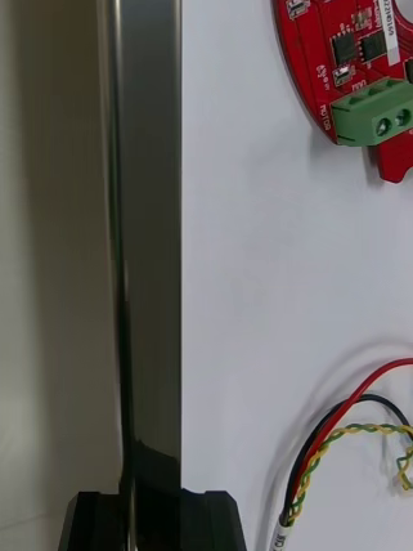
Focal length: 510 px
Q: the depth at pixel x=283, y=162?
A: Around 133 mm.
Q: depth check: pixel x=354, y=267 vs pixel x=366, y=65, which is farther
A: Pixel x=354, y=267.
Q: Camera distance of pixel x=360, y=236?
A: Around 154 mm.
Q: How big is the depth gap between pixel x=221, y=438 and pixel x=16, y=236?
A: Around 51 mm.
Q: 290 mm: is pixel x=360, y=94 farther than that from the camera? True or false?
A: False.
Q: Please determine how far apart pixel x=16, y=236 and pixel x=354, y=267 are.
A: Around 99 mm.
